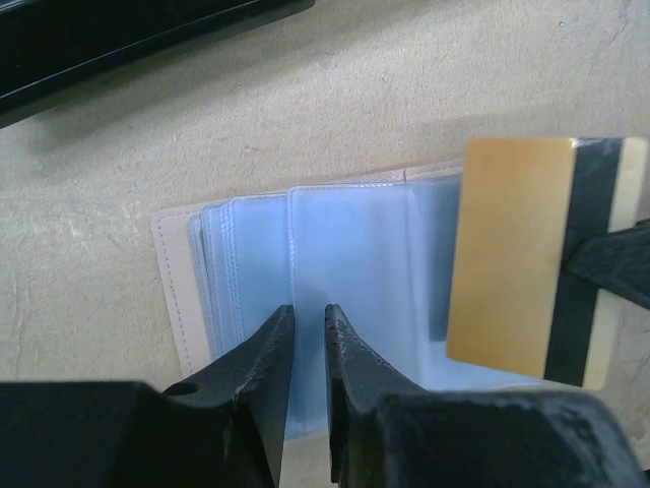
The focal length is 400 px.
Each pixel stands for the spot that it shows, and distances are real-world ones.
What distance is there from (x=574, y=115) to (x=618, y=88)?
2.7 cm

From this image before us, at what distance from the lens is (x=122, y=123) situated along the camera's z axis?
0.477ft

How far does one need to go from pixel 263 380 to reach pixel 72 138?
12.2 centimetres

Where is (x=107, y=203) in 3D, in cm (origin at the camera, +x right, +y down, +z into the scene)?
(-8.3, -1.6, 14.6)

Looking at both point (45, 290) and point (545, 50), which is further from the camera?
point (545, 50)

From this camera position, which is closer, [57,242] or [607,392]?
[57,242]

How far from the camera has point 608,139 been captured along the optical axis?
0.408 feet

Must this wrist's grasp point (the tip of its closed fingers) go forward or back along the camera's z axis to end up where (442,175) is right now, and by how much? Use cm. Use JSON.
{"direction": "forward", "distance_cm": 2.2}

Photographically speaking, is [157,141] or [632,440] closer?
[157,141]

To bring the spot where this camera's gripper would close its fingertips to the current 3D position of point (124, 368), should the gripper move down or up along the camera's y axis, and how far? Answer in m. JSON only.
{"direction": "down", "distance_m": 0.022}

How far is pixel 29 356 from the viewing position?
145 mm

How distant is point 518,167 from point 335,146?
0.226 feet

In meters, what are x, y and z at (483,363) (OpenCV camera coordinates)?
(0.057, 0.043, 0.146)

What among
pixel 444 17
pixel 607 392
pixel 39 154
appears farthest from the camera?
pixel 607 392

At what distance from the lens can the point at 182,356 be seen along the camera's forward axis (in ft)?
0.509

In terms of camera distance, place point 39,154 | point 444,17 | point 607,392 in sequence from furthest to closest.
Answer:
point 607,392 > point 444,17 > point 39,154

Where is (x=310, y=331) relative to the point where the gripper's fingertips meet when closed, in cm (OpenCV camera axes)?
(0.0, 0.9, 1.2)

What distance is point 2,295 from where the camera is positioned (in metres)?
0.142

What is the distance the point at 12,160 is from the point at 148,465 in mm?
151

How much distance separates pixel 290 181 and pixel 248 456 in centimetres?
11.3

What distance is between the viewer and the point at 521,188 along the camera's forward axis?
13.4 centimetres

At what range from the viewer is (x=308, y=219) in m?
0.157

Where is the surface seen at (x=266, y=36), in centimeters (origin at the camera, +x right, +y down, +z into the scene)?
(-2.5, -8.2, 15.3)

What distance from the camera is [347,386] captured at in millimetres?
74

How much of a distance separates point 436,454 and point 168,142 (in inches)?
5.85

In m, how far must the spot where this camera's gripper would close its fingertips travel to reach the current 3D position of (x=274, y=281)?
0.020

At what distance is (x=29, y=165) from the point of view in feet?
0.461
